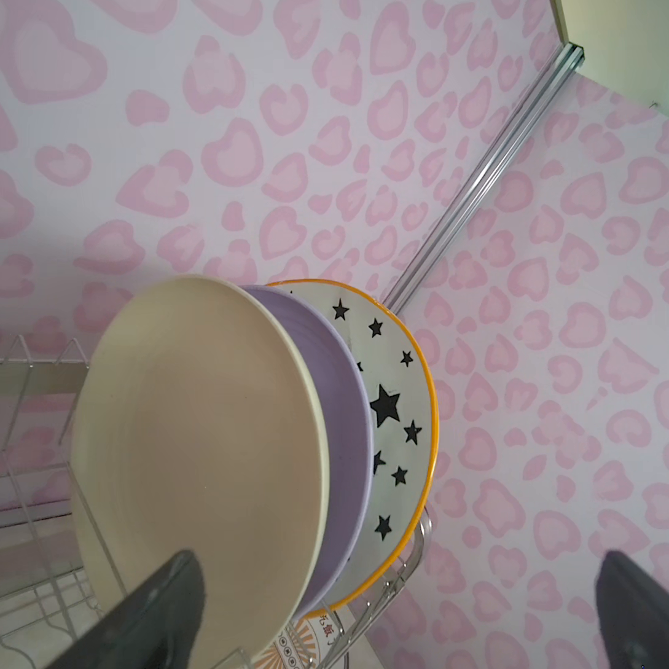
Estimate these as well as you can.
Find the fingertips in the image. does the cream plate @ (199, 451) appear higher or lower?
Higher
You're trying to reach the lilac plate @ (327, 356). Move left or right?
Left
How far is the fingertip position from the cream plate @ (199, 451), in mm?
174 mm
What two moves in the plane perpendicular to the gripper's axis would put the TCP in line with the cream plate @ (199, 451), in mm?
Left 107 mm; down 68 mm
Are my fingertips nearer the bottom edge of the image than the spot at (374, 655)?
No
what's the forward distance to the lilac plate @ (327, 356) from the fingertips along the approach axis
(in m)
0.150 m
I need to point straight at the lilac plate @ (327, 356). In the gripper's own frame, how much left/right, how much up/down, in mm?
Left 37 mm; down 28 mm
